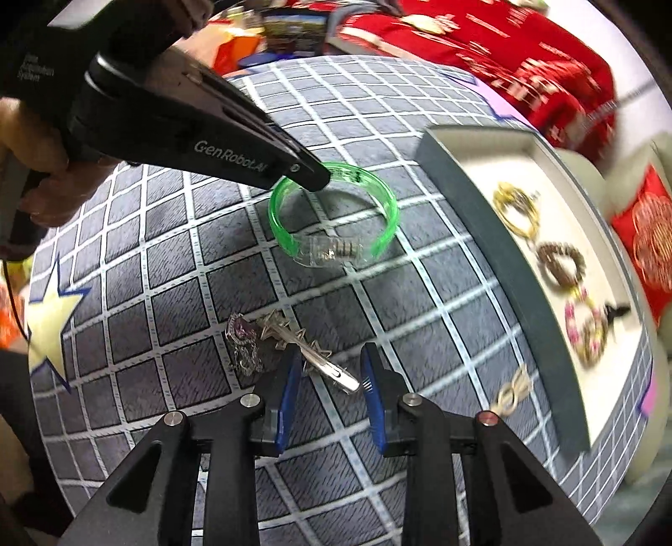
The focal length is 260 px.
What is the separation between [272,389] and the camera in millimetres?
84

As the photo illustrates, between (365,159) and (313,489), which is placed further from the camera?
(365,159)

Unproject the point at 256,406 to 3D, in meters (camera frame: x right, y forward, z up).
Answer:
(-0.023, 0.074, -0.038)

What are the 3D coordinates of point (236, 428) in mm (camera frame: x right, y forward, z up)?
(-27, 65, -42)

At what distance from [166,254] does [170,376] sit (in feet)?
0.270

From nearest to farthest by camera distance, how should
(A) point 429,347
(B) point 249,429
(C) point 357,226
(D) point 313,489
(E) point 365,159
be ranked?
(B) point 249,429, (D) point 313,489, (A) point 429,347, (C) point 357,226, (E) point 365,159

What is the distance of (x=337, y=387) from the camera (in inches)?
5.14

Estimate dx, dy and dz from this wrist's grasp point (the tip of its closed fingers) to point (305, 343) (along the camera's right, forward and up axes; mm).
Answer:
(-13, 7, 6)

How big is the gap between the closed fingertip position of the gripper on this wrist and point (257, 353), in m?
0.040

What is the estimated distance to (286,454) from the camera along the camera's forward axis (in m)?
0.116

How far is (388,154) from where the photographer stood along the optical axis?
0.649 ft

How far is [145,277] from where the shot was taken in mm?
146

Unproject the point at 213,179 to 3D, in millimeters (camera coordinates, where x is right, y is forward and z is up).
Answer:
(-92, 178, 85)

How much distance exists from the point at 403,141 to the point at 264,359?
0.713ft

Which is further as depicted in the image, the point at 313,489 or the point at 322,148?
the point at 322,148

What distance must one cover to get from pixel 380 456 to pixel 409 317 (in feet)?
0.269

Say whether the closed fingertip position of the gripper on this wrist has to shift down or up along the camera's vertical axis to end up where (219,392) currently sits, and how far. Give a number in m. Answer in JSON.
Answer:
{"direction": "down", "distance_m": 0.021}

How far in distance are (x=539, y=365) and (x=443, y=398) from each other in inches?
3.45

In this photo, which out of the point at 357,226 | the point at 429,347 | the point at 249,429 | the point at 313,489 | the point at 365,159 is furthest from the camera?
the point at 365,159

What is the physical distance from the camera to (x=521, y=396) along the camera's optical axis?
130 mm

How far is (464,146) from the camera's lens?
20.1cm

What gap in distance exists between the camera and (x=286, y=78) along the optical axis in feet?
0.811

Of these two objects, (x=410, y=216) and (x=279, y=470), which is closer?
(x=279, y=470)

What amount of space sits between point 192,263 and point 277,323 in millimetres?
71

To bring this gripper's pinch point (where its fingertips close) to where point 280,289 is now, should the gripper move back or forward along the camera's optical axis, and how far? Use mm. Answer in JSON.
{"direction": "forward", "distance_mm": 20}

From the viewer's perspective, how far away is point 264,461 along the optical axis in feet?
0.372

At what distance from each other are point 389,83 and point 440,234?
0.250m
